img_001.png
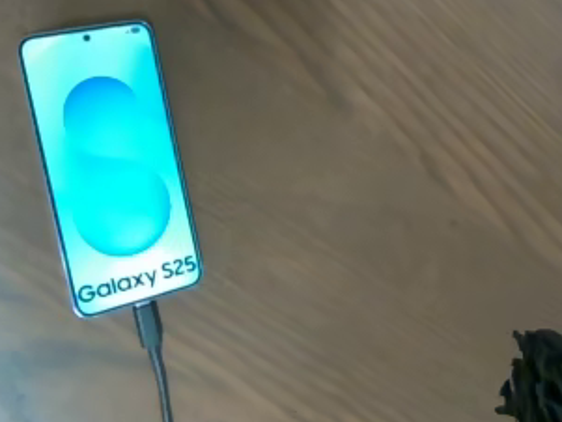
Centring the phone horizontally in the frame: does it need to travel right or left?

right

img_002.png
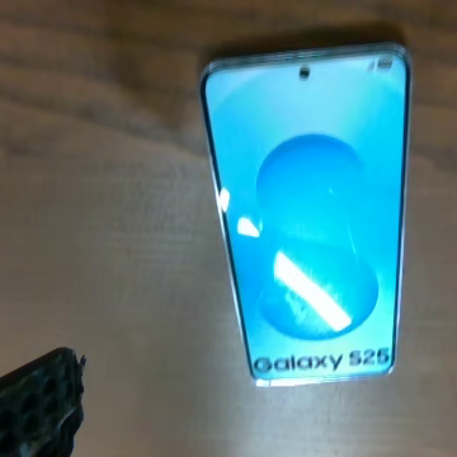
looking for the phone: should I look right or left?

right

